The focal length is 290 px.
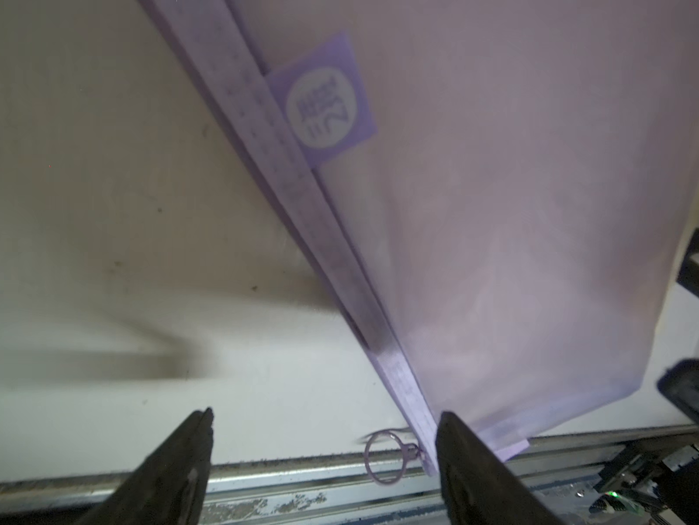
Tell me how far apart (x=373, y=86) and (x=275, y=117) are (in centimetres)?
2.6

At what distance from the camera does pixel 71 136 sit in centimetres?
6.3

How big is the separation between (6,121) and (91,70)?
0.87 inches

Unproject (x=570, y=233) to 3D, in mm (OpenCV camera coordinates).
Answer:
(83, -10, 119)

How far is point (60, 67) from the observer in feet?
0.189

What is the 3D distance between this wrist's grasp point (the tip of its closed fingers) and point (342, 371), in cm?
3.6

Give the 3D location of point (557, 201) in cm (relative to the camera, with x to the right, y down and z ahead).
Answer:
(7.2, -2.0, 11.0)

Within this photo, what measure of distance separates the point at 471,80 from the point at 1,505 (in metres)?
0.208

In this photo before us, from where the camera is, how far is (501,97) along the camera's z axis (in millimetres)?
86

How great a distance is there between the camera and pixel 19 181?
6.3cm

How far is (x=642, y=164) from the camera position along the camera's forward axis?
0.377ft

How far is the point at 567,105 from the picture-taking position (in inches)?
3.70

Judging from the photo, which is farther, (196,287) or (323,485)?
(323,485)

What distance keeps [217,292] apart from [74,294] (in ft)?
0.129

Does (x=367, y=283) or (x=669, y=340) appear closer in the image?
(x=367, y=283)

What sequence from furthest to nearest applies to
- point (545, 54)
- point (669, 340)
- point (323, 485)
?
point (669, 340) → point (323, 485) → point (545, 54)

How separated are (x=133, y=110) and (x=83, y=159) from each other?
0.056 feet

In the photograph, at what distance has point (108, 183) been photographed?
7.0cm

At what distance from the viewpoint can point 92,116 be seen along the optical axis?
0.063m

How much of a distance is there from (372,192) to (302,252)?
0.029 m

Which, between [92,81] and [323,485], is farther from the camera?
[323,485]

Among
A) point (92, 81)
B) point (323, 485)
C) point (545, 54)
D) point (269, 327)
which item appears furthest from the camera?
point (323, 485)

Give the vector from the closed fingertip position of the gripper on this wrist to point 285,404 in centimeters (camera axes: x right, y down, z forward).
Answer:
(-2.1, 0.9, 3.3)

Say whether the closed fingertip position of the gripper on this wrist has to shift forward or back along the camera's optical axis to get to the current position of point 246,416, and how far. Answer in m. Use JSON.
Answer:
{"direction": "forward", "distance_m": 0.029}

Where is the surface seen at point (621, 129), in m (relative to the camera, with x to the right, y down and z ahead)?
(0.089, -0.041, 0.105)

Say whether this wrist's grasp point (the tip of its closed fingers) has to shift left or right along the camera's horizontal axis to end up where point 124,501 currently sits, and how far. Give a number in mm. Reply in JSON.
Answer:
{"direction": "left", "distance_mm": 39}

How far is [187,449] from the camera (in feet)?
0.249
